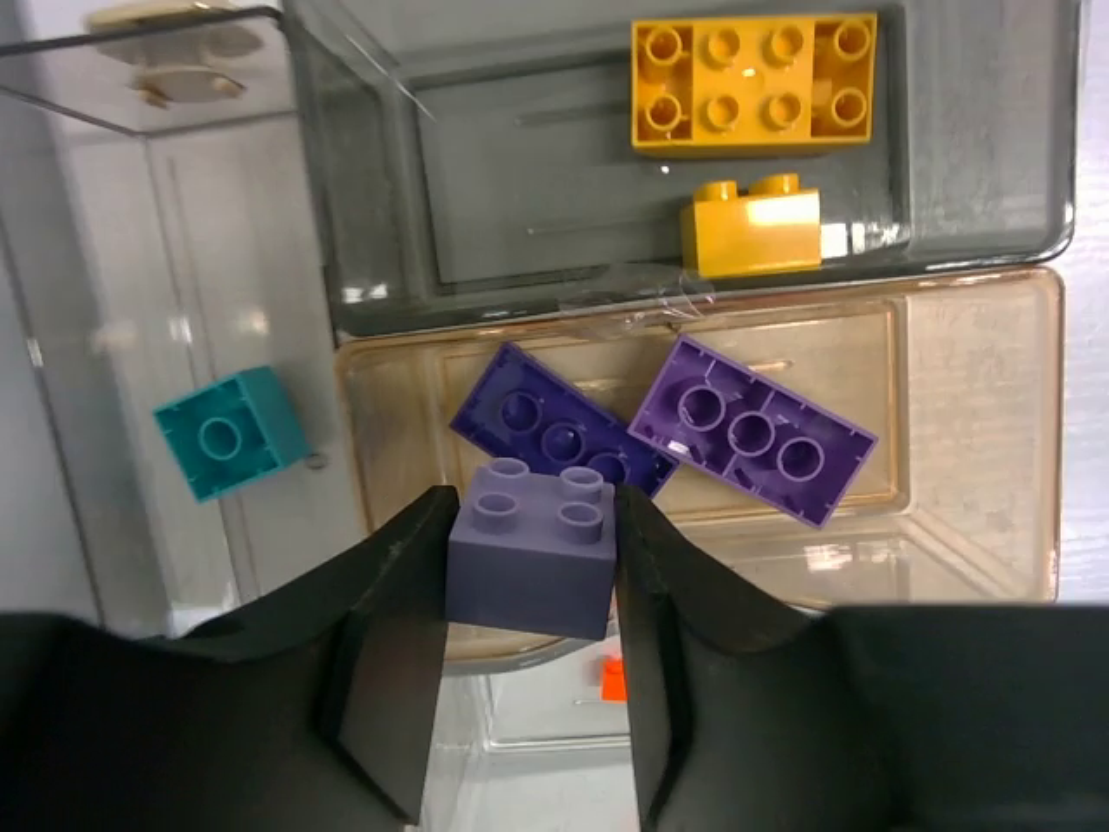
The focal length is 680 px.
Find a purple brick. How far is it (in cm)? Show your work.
Pixel: (711, 411)
Opposite edges: (655, 382), (848, 484)
Span in pixels = sqrt((848 - 655)^2 + (484 - 382)^2) = 218 px
Actual span ≈ 6.2 cm
Depth = focal length * actual span / span in pixels = 680 * 6.2 / 218 = 19.3 cm
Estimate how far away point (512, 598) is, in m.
0.12
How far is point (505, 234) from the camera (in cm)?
20.7
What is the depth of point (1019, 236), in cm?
19.9
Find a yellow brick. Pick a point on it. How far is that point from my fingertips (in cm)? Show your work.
Where the fingertips would meet: pixel (532, 499), depth ≈ 14.9 cm
Yellow brick: pixel (759, 233), depth ≈ 17.1 cm
Ahead = object depth - fingertip depth = 17.1 - 14.9 = 2.2 cm
Right of the fingertips ≈ 5.7 cm
Down from the fingertips ≈ -6.5 cm
Straight-line distance = sqrt(ahead^2 + right^2 + down^2) = sqrt(2.2^2 + 5.7^2 + (-6.5)^2) = 8.9 cm
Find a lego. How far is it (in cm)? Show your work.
Pixel: (233, 432)
Opposite edges: (211, 385), (253, 479)
Span in pixels = sqrt((253 - 211)^2 + (479 - 385)^2) = 103 px
Actual span ≈ 3.1 cm
Depth = focal length * actual span / span in pixels = 680 * 3.1 / 103 = 20.5 cm
